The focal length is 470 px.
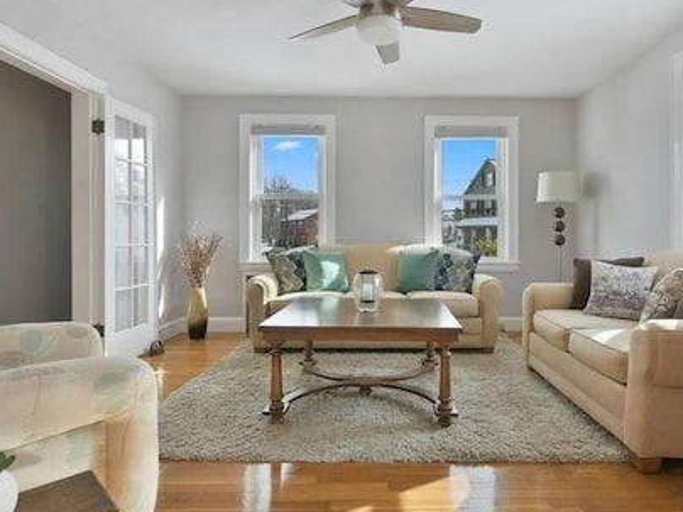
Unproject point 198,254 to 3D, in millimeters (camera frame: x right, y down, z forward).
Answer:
(-1305, -23, 4579)

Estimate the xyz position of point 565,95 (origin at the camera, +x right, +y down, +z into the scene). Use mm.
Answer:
(2308, -1650, 4628)

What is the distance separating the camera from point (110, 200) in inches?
142

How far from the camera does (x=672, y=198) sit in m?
3.13

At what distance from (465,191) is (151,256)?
3074 mm

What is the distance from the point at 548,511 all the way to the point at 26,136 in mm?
4385

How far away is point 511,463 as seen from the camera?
6.60ft

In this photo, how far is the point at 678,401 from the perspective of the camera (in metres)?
1.81

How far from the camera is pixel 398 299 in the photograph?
3.44m

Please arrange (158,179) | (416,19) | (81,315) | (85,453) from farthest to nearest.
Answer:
(158,179)
(81,315)
(416,19)
(85,453)

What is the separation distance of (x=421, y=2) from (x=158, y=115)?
2.76 metres

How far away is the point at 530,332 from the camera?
10.6 ft

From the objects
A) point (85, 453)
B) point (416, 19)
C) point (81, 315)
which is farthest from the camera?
point (81, 315)

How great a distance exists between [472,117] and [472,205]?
0.91 meters

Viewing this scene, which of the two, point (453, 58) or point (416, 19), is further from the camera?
point (453, 58)

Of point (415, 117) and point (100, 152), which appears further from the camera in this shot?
point (415, 117)

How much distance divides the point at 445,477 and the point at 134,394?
1.26 m

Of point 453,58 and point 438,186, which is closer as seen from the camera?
point 453,58

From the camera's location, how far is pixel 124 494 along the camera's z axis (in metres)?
1.34

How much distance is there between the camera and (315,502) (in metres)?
1.79

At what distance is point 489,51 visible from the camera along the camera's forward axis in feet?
11.6

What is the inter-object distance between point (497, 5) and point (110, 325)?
11.2 ft

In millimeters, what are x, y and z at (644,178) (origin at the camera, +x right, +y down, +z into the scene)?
(2402, -616, 3519)
